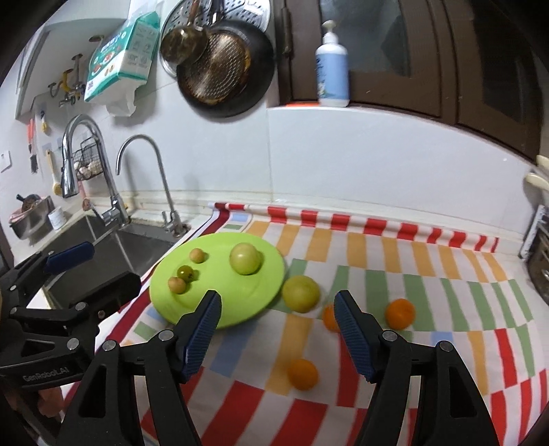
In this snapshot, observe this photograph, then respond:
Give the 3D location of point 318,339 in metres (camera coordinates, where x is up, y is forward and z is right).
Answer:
(-0.126, 0.234, 0.051)

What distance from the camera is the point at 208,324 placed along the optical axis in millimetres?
91

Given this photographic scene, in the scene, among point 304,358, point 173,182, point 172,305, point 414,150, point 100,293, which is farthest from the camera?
point 173,182

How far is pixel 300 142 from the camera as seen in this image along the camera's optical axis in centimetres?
38.3

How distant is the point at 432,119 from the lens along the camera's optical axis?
311mm

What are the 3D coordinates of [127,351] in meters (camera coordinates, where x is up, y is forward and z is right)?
(-0.047, 0.061, -0.061)

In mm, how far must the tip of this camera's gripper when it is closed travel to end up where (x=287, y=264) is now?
227

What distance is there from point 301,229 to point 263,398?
335 millimetres

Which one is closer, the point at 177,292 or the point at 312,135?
the point at 177,292

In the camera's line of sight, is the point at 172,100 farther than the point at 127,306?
Yes

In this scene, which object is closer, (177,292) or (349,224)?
(177,292)

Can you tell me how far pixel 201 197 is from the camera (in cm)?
52.2

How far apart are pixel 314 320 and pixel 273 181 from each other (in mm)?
301

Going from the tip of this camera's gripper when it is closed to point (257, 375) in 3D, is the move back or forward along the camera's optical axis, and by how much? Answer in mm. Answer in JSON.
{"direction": "forward", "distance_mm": 68}

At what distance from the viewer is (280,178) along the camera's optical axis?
0.438 m

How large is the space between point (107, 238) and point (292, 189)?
579 mm

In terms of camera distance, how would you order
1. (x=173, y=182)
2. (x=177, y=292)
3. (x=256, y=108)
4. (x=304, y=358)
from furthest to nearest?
(x=173, y=182)
(x=256, y=108)
(x=177, y=292)
(x=304, y=358)

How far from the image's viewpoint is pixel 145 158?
1.688ft

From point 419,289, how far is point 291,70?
1.615ft

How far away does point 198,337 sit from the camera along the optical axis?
0.078m

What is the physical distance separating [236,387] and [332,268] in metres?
0.235

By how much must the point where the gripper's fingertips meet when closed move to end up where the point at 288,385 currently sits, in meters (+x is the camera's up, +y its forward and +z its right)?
(-0.123, 0.057, 0.010)

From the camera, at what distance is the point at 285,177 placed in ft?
1.420

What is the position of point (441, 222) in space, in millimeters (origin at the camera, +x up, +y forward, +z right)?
(30, 358, 356)

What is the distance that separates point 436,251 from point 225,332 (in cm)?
42.1

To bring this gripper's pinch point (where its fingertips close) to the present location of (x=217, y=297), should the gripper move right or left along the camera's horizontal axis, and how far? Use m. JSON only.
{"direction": "left", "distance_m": 0.033}

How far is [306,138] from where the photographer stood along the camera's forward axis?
37.4 cm
